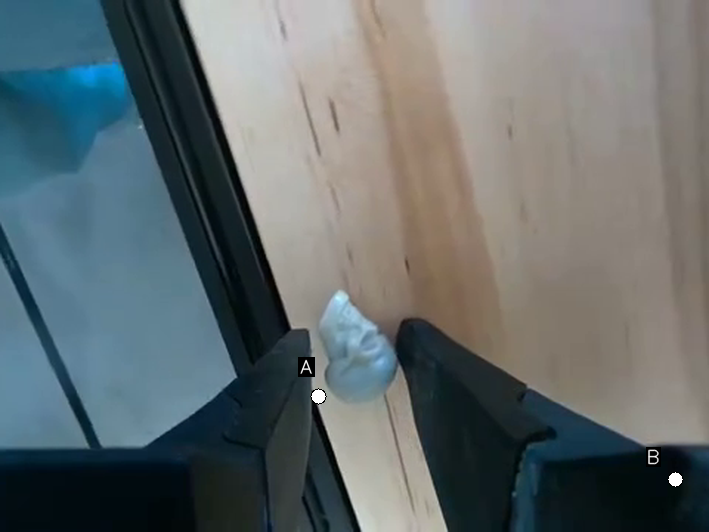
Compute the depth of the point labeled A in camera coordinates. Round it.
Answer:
About 12 centimetres
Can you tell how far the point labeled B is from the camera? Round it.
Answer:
About 4 centimetres
